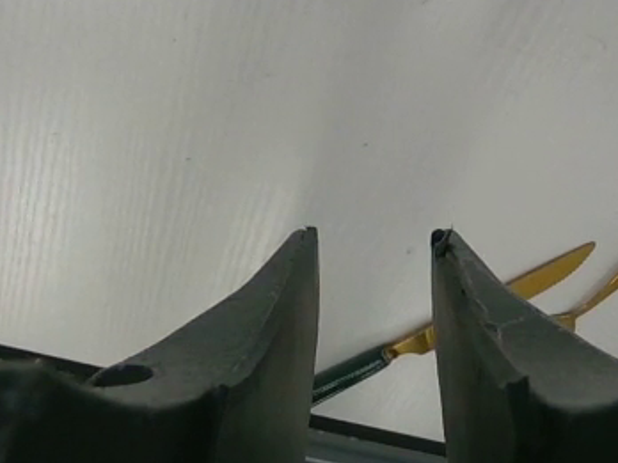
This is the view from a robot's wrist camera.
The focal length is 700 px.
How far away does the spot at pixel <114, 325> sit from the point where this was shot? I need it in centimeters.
About 36.1 centimeters.
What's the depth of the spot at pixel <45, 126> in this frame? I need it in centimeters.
About 27.8 centimeters.
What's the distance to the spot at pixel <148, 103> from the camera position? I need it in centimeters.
It's 26.5 centimeters away.
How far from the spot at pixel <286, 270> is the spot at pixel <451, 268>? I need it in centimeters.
Around 2.8 centimeters, point to point.
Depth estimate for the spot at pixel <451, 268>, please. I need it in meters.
Roughly 0.118 meters from the viewpoint.
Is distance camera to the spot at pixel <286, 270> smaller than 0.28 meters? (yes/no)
Yes
